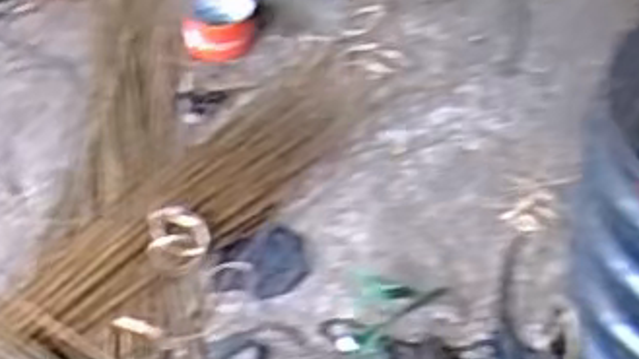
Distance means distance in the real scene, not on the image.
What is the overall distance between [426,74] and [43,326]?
0.501 m

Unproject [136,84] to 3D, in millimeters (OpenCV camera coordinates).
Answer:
(-206, -108, 1230)

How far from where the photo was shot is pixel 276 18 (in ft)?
4.232

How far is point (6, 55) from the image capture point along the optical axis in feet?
4.272

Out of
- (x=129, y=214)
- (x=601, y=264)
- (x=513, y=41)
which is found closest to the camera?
(x=601, y=264)

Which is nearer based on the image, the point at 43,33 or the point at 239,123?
the point at 239,123

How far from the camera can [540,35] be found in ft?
4.059

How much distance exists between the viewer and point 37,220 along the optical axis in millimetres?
1108

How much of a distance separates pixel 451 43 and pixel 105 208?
42.8 cm

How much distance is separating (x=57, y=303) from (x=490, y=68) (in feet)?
1.734

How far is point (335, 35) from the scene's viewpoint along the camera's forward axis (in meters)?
1.267

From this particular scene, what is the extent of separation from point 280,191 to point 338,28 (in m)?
0.260

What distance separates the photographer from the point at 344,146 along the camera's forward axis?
1.150 m

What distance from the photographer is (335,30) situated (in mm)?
1272

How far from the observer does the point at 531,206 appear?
3.514ft

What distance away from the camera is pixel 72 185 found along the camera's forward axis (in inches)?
44.45

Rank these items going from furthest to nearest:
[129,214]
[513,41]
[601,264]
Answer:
[513,41] → [129,214] → [601,264]

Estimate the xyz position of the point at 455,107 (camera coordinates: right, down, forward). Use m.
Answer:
(0.142, -0.076, 1.171)

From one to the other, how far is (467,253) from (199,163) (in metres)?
0.287

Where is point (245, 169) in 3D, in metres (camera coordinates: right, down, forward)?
(-0.075, -0.010, 1.122)

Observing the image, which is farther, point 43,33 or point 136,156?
point 43,33

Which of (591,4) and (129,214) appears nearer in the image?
(129,214)

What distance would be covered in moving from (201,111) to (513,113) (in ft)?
1.082
